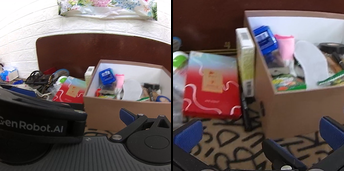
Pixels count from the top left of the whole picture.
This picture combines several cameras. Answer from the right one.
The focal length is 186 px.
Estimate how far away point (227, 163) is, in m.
0.249
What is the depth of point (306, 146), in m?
0.287
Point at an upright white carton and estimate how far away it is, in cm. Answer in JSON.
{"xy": [245, 61], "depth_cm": 30.8}
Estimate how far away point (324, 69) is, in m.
0.376
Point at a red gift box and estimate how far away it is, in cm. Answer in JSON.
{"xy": [211, 90], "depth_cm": 31.8}
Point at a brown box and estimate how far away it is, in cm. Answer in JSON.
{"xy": [328, 105], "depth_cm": 26.0}
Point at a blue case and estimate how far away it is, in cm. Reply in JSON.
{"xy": [265, 37], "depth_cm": 39.8}
